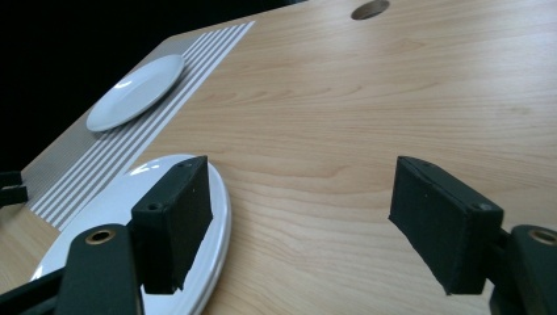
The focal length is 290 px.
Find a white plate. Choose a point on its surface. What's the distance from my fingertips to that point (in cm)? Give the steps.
Where the fingertips would meet: at (300, 173), depth ≈ 11.2 cm
White plate: at (143, 85), depth ≈ 55.2 cm
Forward = object depth - fingertip depth = 55.2 - 11.2 = 44.0 cm
Right of the fingertips ≈ -26.9 cm
Down from the fingertips ≈ -14.5 cm
Distance = sqrt(forward^2 + right^2 + down^2) = sqrt(44.0^2 + (-26.9)^2 + (-14.5)^2) = 53.6 cm
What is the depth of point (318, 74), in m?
0.32
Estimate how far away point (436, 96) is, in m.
0.23
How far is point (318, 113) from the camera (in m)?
0.28
